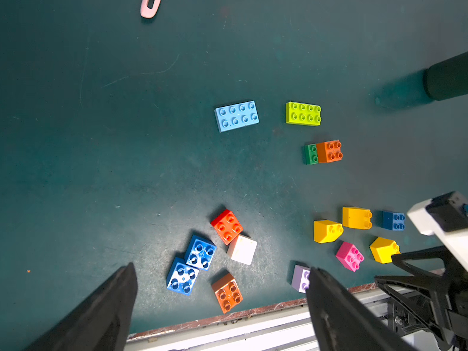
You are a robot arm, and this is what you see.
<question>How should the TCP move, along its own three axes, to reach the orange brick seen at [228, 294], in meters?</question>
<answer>0.008 m right, 0.180 m down, 0.108 m forward.</answer>
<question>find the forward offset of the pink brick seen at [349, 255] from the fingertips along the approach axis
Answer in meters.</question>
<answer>Roughly 0.176 m.</answer>
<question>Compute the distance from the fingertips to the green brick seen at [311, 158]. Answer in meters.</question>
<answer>Roughly 0.283 m.</answer>
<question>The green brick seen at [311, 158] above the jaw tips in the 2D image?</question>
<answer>Yes.</answer>
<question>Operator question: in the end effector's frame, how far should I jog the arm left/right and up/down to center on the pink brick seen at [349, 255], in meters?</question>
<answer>0.215 m right, 0.188 m down.</answer>
